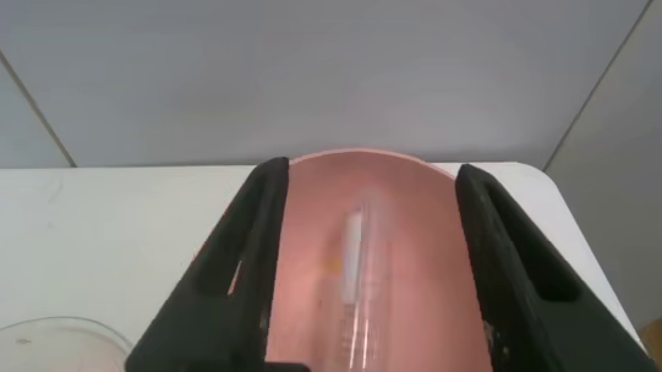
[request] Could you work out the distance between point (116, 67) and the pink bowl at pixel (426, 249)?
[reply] Roughly 0.223m.
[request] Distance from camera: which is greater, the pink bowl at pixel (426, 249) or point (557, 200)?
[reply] Point (557, 200), I'd say.
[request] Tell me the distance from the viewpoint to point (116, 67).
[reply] 0.254m.
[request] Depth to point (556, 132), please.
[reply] About 0.313m.
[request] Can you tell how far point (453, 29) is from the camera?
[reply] 0.246m, roughly.
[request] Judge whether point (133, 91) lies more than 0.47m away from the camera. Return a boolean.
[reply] False
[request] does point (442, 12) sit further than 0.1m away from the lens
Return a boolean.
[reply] True
